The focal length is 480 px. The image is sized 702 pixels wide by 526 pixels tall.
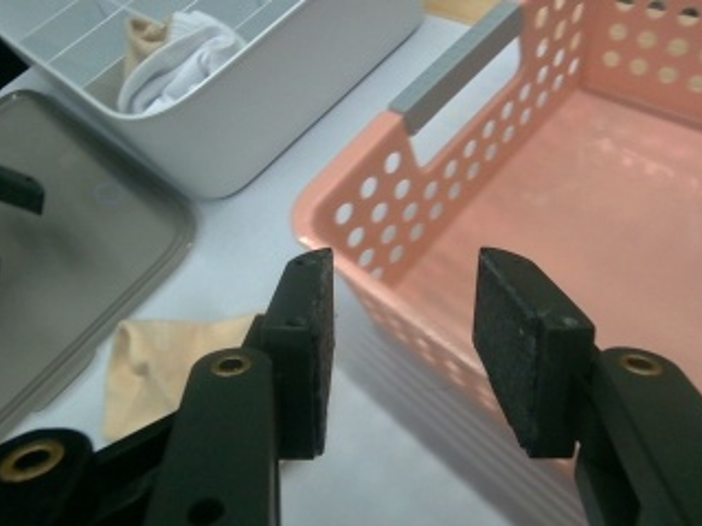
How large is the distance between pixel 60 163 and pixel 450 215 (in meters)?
0.31

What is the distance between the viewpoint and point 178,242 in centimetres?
29.3

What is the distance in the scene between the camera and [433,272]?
0.785 feet

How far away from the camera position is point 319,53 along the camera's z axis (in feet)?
0.95

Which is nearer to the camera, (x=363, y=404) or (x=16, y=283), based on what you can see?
(x=363, y=404)

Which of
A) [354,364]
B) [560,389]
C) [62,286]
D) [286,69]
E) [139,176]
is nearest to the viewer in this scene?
[560,389]

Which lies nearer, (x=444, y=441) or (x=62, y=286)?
(x=444, y=441)

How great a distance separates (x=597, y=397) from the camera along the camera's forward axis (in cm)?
6.9

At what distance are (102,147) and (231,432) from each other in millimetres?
375

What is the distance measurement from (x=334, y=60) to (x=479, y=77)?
94 mm

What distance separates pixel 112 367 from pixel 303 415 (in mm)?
197

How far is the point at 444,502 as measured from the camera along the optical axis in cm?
18.9

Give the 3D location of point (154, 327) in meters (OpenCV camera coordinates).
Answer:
(-0.092, 0.030, 0.226)

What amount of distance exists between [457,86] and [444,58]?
13 millimetres

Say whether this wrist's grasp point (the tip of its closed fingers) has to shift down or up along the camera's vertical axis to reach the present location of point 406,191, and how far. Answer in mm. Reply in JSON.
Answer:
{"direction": "up", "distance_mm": 40}

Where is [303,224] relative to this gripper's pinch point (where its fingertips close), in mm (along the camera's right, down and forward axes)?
(-29, -22, 60)

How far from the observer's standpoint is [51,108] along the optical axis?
0.42m

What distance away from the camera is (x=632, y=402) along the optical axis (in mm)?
61

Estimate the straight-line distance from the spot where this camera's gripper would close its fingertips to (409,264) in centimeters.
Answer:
12.8

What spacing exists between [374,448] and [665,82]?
23.6 centimetres

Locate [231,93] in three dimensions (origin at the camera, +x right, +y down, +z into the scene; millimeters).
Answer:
(-64, -92, 260)

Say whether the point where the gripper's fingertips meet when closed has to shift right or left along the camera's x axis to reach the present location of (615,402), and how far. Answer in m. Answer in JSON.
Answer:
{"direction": "right", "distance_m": 0.023}

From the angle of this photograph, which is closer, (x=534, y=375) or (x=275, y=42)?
(x=534, y=375)

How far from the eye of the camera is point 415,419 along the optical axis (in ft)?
0.68

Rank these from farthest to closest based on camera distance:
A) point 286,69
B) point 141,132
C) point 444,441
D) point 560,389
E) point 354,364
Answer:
point 286,69 > point 141,132 > point 354,364 > point 444,441 > point 560,389

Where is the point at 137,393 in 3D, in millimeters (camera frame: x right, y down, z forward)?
(-102, 63, 230)

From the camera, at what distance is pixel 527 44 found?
220 mm
